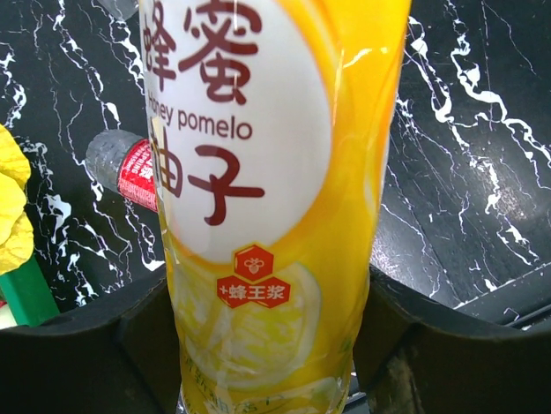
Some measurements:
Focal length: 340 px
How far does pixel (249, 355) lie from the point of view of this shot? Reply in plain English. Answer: In this image, the depth of pixel (249, 355) is roughly 8.3 centimetres.
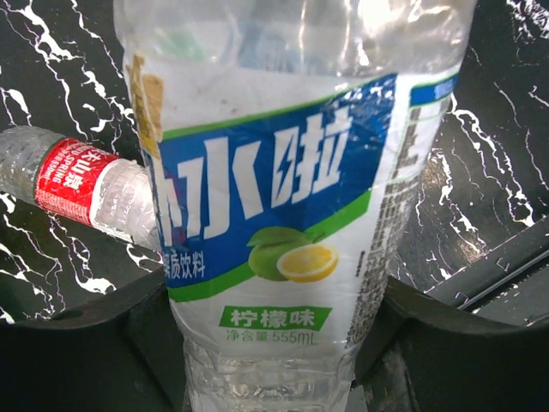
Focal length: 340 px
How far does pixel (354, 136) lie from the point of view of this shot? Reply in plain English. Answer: In this image, the depth of pixel (354, 136) is roughly 5.8 centimetres.
